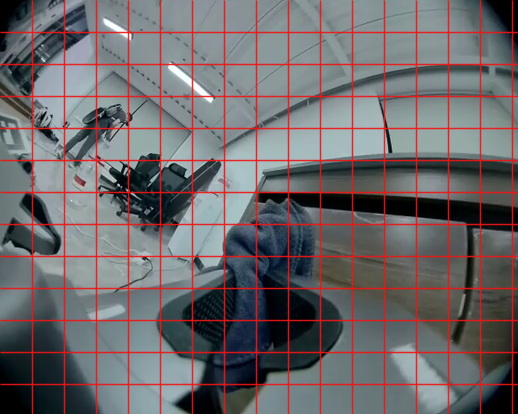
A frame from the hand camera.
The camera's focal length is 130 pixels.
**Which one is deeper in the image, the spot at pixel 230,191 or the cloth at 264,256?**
The spot at pixel 230,191 is further.

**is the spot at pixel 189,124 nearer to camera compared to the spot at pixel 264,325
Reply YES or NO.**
NO

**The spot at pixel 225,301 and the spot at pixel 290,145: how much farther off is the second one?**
About 127.1 centimetres.

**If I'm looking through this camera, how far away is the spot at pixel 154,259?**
Depth: 94.4 centimetres.

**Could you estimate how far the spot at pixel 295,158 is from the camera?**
About 118.8 centimetres.

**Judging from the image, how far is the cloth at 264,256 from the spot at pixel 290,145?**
147.3 centimetres or so.

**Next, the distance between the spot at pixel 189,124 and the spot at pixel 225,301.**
Somewhere around 413.2 centimetres.

